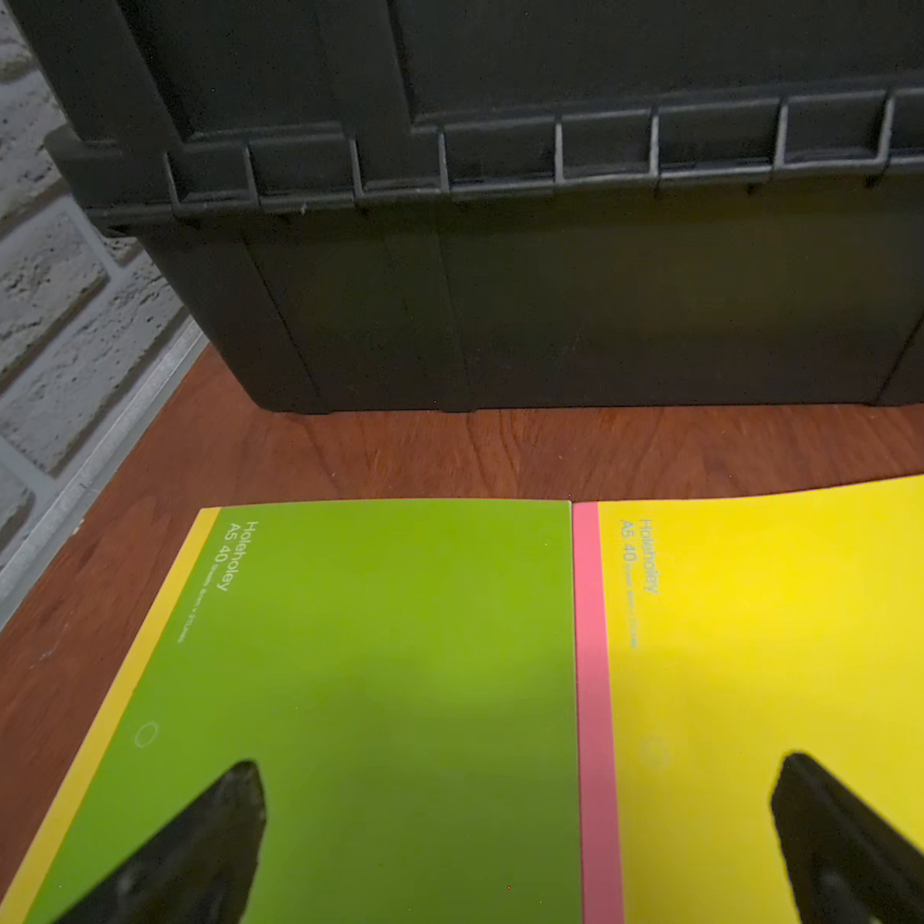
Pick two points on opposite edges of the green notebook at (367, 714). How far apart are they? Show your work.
True size ≈ 15.5 cm
Edge pixels: (99, 716), (575, 713)
Apparent size = √((575 − 99)² + (716 − 713)²) = 476 px
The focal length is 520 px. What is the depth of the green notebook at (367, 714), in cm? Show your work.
Depth = focal length × true size / apparent size = 520 × 15.5 / 476 = 16.9 cm
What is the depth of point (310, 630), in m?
0.177
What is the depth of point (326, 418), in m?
0.246
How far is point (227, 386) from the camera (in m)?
0.273
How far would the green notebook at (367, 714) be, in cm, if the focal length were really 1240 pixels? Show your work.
Depth = focal length × true size / apparent size = 1240 × 15.5 / 476 = 40.4 cm
